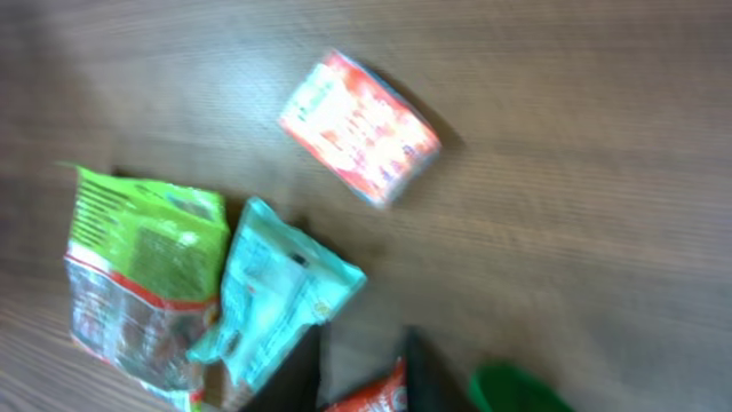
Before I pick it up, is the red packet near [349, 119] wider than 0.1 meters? nope
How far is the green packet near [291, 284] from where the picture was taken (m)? 0.207 meters or so.
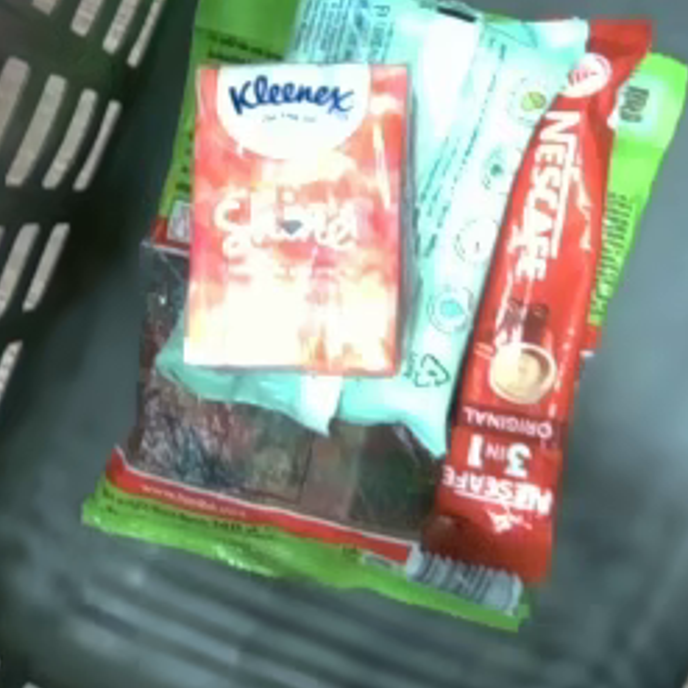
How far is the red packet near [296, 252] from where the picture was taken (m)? 0.215 meters or so.
